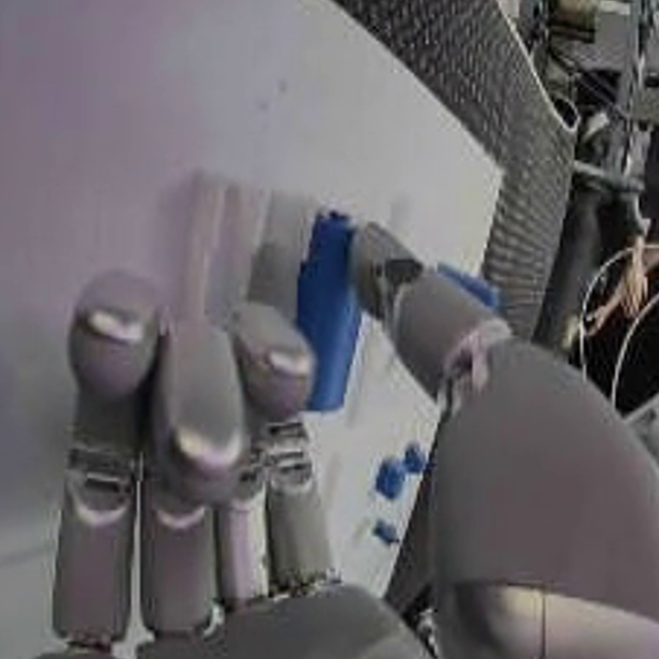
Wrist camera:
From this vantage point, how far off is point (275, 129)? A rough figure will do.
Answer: 14 cm
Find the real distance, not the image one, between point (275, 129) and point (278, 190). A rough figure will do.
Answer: 2 cm
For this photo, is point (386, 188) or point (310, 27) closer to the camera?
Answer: Point (310, 27)
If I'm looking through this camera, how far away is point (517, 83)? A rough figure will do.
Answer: 30 cm
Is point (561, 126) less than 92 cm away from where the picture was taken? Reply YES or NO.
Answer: YES
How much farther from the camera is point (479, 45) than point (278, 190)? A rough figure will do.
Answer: 9 cm
